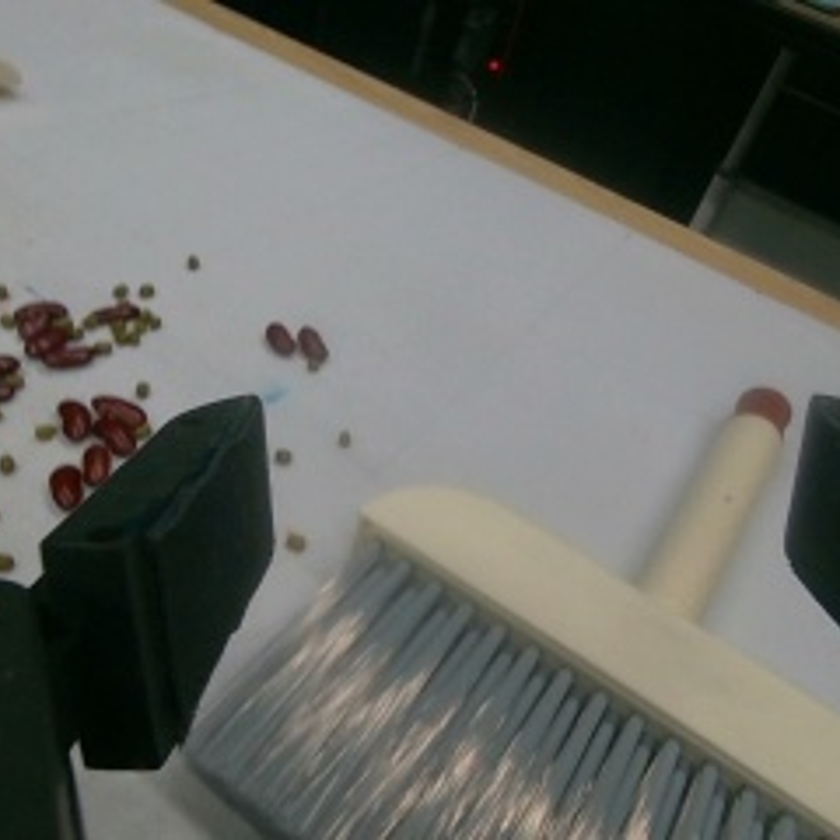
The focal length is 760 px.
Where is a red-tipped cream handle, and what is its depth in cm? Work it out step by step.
Location: (680, 575)
Endpoints: (691, 485), (747, 513)
Size in pixels = sqrt((747 - 691)^2 + (513 - 485)^2) = 63 px
True size ≈ 2.1 cm
Distance from the camera = focal length * true size / size in pixels = 760 * 2.1 / 63 = 25.3 cm
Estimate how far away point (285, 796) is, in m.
0.160
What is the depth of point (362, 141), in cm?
44.1
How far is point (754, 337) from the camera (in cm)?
38.7
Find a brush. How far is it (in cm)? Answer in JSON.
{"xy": [491, 694], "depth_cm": 18.2}
